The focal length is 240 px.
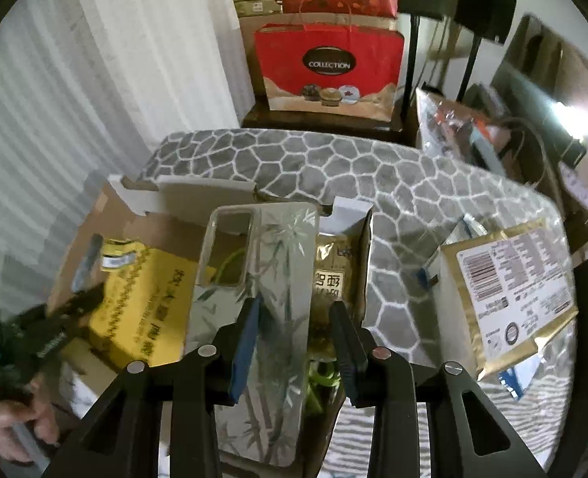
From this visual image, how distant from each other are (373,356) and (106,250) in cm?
26.2

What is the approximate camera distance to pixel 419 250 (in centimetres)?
19.0

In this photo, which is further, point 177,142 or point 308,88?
point 308,88

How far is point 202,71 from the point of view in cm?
35.8

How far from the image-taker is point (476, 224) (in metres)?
0.195

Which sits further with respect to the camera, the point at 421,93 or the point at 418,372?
the point at 421,93

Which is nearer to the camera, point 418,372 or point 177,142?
point 418,372

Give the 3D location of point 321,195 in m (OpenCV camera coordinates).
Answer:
(0.025, -0.040, 0.223)

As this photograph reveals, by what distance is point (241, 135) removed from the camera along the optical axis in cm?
27.6

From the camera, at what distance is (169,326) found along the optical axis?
0.176m

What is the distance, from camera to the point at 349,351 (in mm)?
80

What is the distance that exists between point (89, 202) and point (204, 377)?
470 millimetres

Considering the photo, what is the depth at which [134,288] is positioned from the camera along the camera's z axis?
19.3 centimetres

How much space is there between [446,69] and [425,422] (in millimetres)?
1077

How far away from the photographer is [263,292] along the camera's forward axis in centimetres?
12.8

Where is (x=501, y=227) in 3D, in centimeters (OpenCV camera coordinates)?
(22.0, -1.4, 19.0)

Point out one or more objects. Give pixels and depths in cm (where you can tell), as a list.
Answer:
- gold-and-white package [511, 288]
- gold packet [333, 265]
- grey blanket [379, 168]: 23.2 cm
- red gift bag [327, 65]: 43.5 cm

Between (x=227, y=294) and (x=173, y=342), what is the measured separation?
8.7 centimetres
